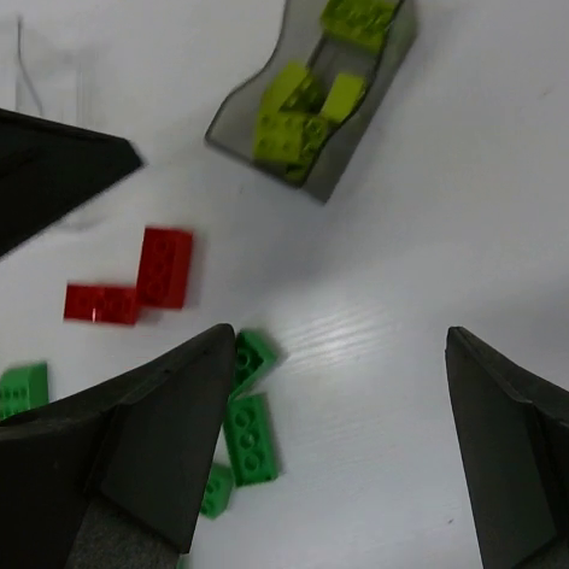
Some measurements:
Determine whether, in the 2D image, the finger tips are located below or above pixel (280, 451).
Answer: Above
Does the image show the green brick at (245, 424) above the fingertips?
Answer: No
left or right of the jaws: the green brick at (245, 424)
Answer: Left
